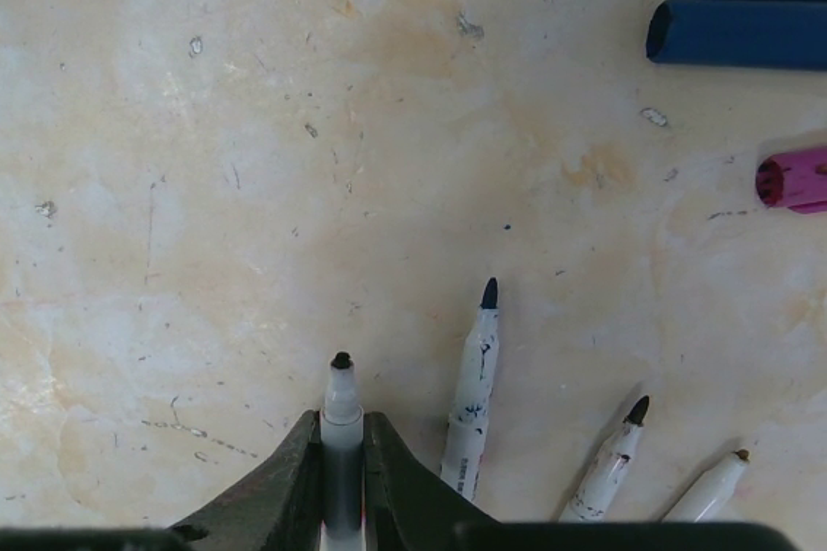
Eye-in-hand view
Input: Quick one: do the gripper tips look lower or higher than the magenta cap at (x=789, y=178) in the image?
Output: Lower.
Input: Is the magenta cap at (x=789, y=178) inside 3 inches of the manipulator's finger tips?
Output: No.
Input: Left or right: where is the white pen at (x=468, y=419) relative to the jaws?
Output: Right.
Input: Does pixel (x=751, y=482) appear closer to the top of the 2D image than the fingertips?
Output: No.
